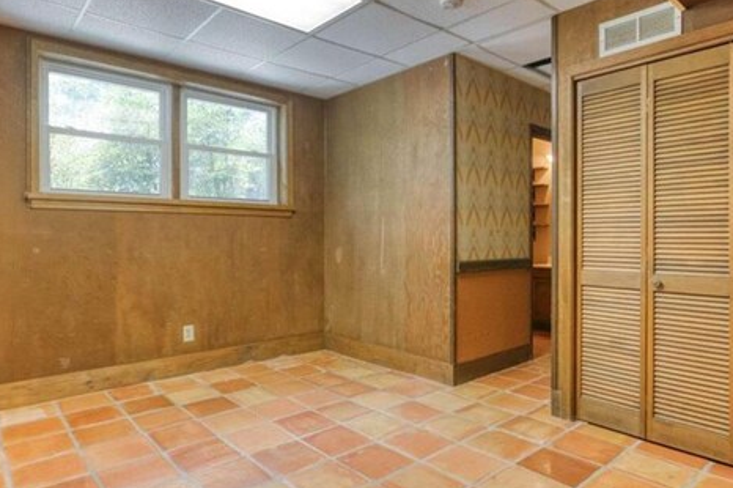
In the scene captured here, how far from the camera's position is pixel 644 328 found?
8.74ft

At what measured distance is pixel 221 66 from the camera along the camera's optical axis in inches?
157

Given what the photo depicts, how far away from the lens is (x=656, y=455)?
251 cm

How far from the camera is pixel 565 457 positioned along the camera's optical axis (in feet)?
8.21

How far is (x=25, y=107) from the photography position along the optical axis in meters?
3.28

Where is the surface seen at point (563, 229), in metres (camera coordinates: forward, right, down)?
(2.98, 1.24, -0.10)

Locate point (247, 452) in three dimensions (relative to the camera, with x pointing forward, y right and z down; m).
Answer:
(2.60, -0.64, 1.12)

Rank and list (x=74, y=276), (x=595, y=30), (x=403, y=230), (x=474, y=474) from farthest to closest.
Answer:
1. (x=403, y=230)
2. (x=74, y=276)
3. (x=595, y=30)
4. (x=474, y=474)

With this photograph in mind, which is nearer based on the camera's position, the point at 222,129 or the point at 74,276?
the point at 74,276

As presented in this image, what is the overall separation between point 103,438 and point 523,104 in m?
4.14

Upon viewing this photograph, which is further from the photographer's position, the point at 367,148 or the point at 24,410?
the point at 367,148

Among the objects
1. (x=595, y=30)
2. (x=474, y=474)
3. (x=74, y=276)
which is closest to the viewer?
(x=474, y=474)

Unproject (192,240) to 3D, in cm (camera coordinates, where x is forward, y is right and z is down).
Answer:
(410, -151, -4)

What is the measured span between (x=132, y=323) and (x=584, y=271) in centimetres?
335

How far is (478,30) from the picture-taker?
327cm

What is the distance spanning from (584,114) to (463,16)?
1.00m

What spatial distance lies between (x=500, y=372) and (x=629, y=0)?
9.52 ft

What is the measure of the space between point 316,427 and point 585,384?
1.67 meters

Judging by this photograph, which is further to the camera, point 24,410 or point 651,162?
point 24,410

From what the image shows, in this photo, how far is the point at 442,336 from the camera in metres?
3.84

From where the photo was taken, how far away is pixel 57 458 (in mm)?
2516

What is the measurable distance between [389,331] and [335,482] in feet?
6.83

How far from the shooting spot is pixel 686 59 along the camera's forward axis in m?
2.46
